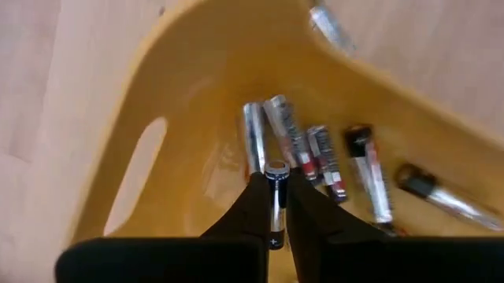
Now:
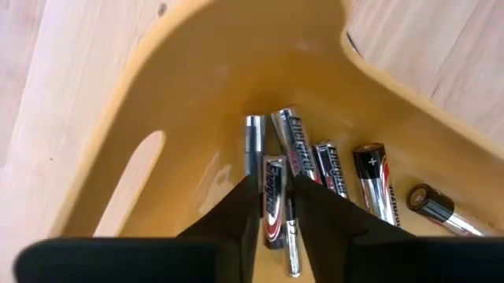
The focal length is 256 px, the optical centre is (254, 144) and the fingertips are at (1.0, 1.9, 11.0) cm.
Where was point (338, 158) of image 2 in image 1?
[329, 139]
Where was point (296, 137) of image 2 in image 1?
[286, 123]
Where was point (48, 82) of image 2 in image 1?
[65, 84]
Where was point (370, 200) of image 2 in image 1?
[360, 177]
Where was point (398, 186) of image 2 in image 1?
[386, 165]
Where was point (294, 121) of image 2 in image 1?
[284, 108]
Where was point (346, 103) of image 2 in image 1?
[333, 90]
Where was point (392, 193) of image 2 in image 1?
[381, 170]
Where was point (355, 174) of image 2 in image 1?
[347, 153]
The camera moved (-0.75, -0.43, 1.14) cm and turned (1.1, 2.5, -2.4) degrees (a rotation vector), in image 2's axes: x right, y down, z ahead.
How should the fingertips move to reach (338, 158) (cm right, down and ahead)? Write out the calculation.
In image 1: (329, 139)
Lens distortion: small
Corrected for the turn = (329, 139) rotated by (-1.1, -2.5, 2.4) degrees = (317, 147)
Shift in x = 317 - 338 = -21 px
Pixels from centre = 317 - 254 = 63 px
Depth = (focal length * move right - pixels from centre * move ahead) / shift = (256 * (-0.75) - 63 * 1.14) / (-21) = (-192 - 71.82) / (-21) = -263.82 / (-21) = 12.6 cm
Right of the camera = (x - centre x) * depth / focal length = (338 - 254) * 12.6 / 256 = 4.1 cm
Down from the camera = (y - centre y) * depth / focal length = (158 - 144) * 12.6 / 256 = 0.7 cm
From the fingertips = (right, down, depth) - fingertips = (4.1, 0.7, 12.6) - (1.0, 1.9, 11.0) = (3.1, -1.2, 1.6) cm
Would closing now pinch that exact spot? no
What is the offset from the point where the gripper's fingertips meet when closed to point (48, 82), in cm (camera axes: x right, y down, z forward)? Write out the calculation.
In image 1: (65, 84)
Lens distortion: small
Corrected for the turn = (65, 84) rotated by (-1.1, -2.5, 2.4) degrees = (51, 79)
Shift in x = 51 - 48 = 3 px, too small to triangulate
Depth by eye ~ 12.9 cm
Right of the camera = (x - centre x) * depth / focal length = (48 - 254) * 12.9 / 256 = -10.4 cm
Down from the camera = (y - centre y) * depth / focal length = (82 - 144) * 12.9 / 256 = -3.1 cm
From the fingertips = (right, down, depth) - fingertips = (-10.4, -3.1, 12.9) - (1.0, 1.9, 11.0) = (-11.4, -5.0, 1.9) cm
Would closing now pinch that exact spot? no
